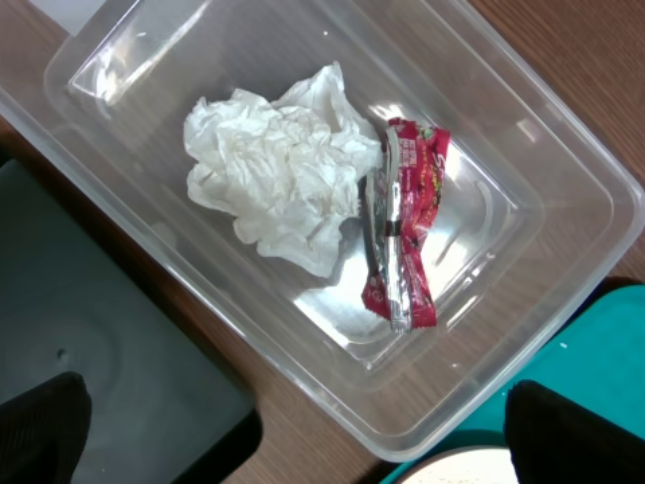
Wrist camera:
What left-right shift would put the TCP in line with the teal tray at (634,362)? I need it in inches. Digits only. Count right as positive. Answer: +9.9
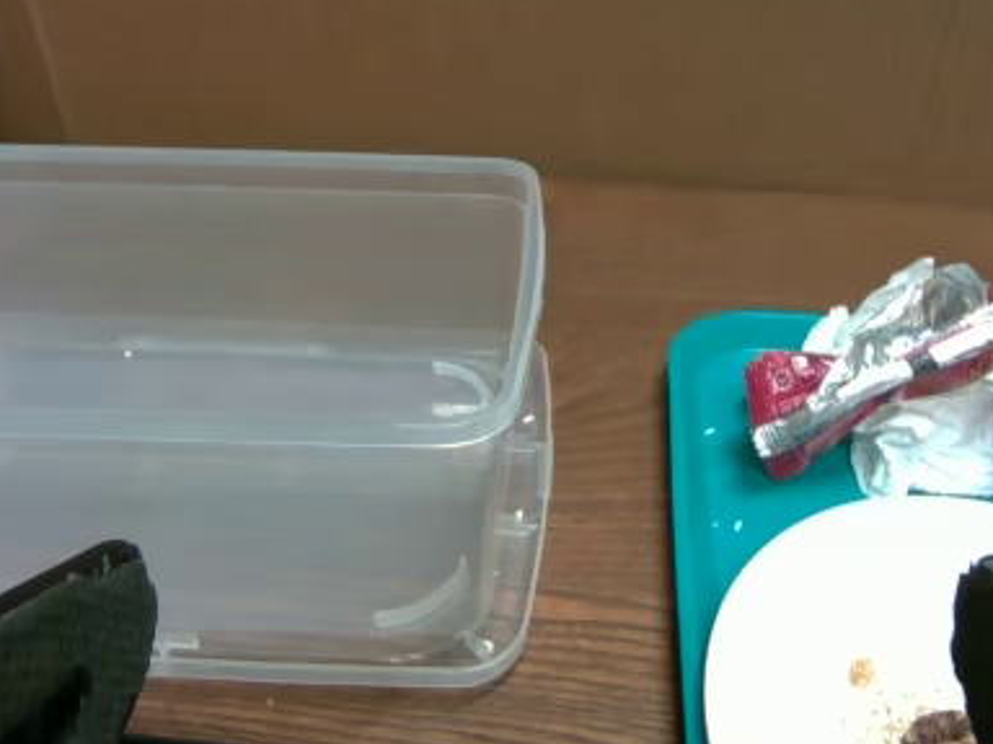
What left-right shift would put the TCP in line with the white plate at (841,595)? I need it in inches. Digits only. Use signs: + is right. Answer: +3.8
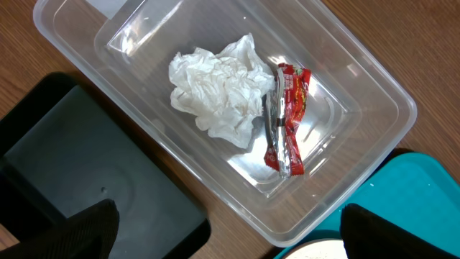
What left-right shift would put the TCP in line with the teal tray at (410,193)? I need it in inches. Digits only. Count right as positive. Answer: +9.9
